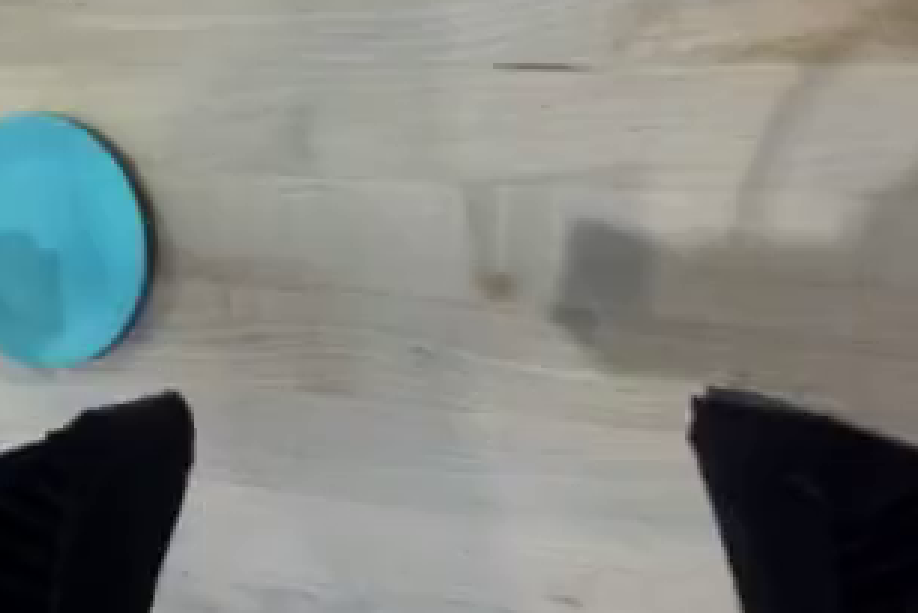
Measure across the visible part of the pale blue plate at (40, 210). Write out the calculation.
Physical size ≈ 11.3 cm
Opposite edges: (13, 118), (74, 362)
Size in the image = √((74 − 13)² + (362 − 118)²) = 252 px
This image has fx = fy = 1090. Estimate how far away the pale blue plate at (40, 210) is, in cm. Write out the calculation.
Distance = focal length × physical size / size in the image = 1090 × 11.3 / 252 = 48.9 cm
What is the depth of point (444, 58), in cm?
42.3
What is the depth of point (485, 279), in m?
0.432
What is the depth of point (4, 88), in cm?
49.9
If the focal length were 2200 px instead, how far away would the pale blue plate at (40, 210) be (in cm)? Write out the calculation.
Distance = focal length × physical size / size in the image = 2200 × 11.3 / 252 = 98.7 cm
